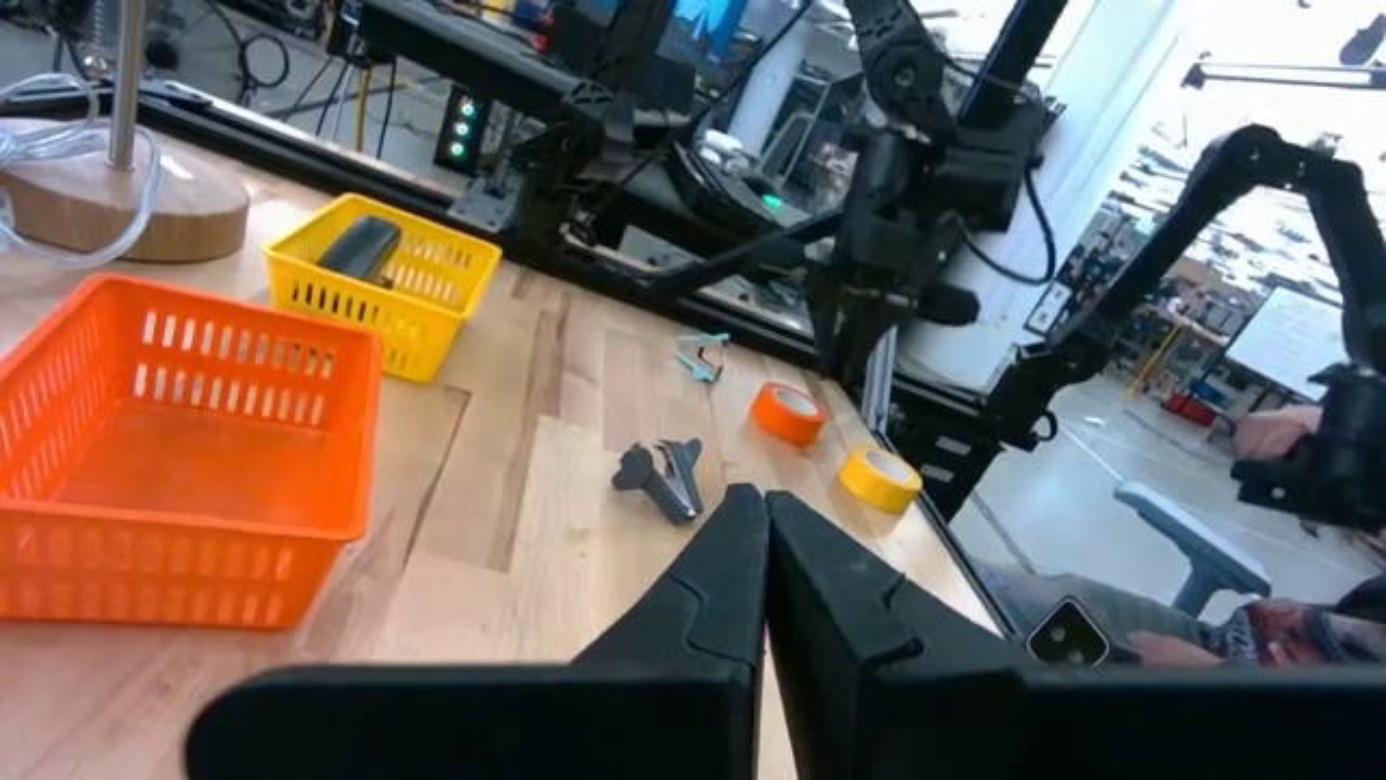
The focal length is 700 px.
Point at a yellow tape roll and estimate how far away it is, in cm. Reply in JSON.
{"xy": [878, 477], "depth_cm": 55.8}
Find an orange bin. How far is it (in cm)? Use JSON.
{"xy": [189, 399], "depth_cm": 32.2}
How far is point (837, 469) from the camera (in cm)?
60.1
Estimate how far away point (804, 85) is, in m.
3.436
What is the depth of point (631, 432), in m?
0.501
